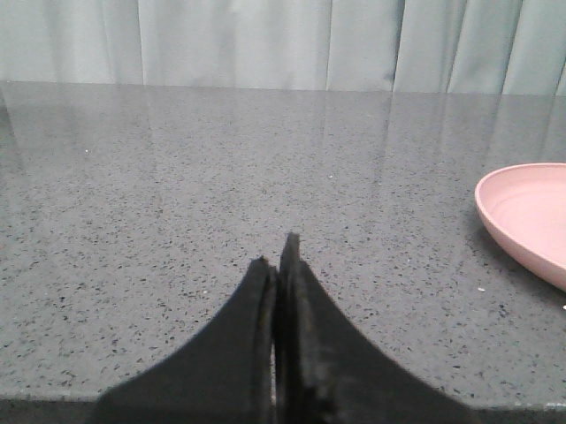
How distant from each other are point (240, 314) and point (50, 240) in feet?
0.835

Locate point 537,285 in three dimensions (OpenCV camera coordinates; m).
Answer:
(0.147, 0.054, 0.254)

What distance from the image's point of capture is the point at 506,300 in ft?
0.793

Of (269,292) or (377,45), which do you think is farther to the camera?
(377,45)

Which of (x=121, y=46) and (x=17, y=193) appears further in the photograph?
(x=121, y=46)

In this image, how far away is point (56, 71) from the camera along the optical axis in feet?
2.477

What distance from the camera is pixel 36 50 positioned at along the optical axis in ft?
2.429

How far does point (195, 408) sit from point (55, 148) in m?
0.466

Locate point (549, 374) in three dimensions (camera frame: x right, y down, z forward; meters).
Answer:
(0.119, 0.082, 0.195)

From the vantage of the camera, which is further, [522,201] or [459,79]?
[459,79]

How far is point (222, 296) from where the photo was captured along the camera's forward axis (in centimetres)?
24.0

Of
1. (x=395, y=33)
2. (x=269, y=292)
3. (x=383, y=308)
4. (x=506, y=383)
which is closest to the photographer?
(x=269, y=292)

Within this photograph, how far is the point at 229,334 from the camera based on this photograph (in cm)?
7.4

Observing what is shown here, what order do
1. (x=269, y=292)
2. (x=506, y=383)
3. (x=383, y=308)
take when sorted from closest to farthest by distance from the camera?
(x=269, y=292)
(x=506, y=383)
(x=383, y=308)

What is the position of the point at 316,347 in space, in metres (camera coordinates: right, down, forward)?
(0.005, 0.025, 0.070)

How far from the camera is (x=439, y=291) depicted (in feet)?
0.814

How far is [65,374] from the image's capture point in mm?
191

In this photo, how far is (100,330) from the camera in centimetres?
21.5

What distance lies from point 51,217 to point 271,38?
0.515 meters

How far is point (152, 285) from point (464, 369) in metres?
0.167

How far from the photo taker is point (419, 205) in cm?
34.9

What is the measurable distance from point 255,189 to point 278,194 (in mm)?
22

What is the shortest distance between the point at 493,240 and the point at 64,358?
0.268 m
